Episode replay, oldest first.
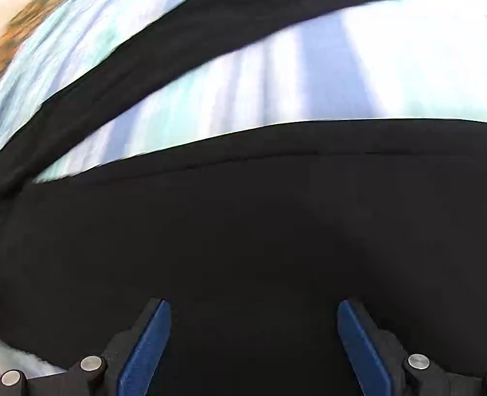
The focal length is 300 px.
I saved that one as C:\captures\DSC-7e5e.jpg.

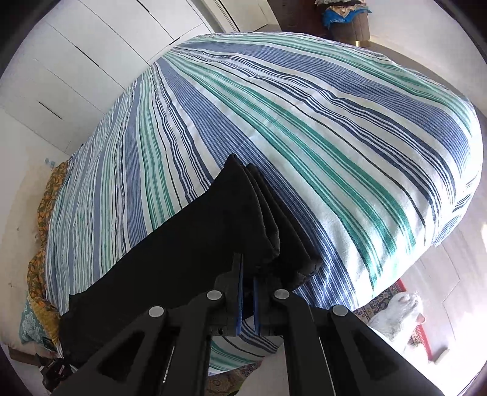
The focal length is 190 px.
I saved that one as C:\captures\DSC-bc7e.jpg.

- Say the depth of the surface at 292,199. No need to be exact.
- I'd estimate 174 millimetres.
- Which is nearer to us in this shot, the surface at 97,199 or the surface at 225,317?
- The surface at 225,317 is closer.
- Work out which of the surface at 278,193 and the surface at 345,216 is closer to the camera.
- The surface at 345,216 is nearer the lens.
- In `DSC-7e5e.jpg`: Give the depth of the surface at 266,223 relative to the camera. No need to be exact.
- 144 millimetres or so.
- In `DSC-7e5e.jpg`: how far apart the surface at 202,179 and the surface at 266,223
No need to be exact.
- roughly 51 millimetres
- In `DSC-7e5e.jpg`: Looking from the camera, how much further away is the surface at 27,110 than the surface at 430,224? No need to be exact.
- Around 330 millimetres deeper.
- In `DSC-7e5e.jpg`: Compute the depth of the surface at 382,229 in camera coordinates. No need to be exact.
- About 119 millimetres.
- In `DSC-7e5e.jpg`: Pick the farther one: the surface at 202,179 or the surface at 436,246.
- The more distant is the surface at 202,179.
